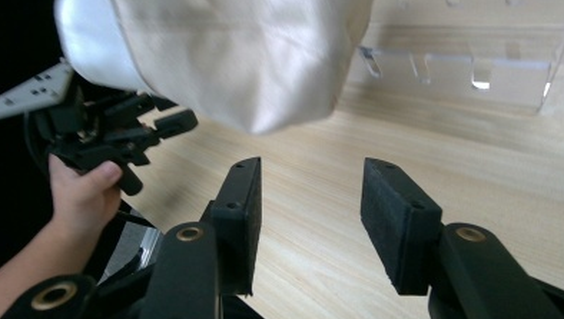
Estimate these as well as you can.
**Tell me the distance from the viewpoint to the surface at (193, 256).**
62 mm from the camera.

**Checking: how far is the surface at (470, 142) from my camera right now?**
Approximately 235 mm.

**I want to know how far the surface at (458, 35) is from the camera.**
The depth is 258 mm.

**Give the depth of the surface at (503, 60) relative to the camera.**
The surface at (503, 60) sits about 234 mm away.

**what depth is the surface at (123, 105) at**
336 mm, roughly.

